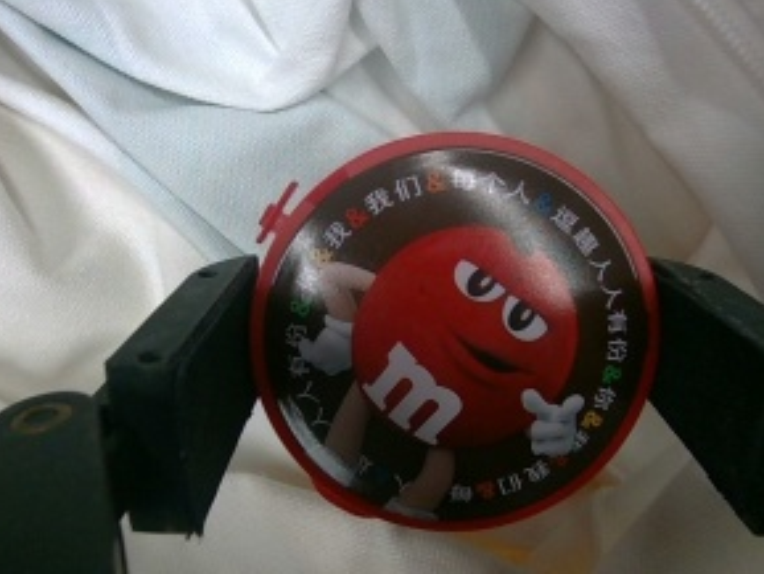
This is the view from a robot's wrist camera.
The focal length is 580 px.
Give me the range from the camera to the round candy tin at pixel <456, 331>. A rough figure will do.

8 cm

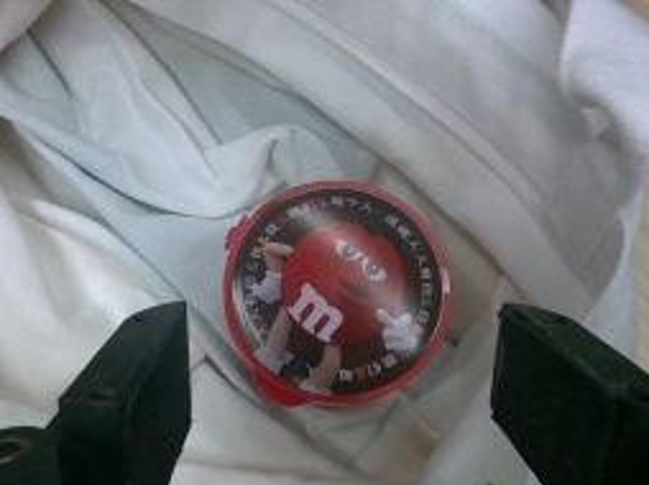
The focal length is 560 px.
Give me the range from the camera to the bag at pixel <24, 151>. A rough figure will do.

23 cm

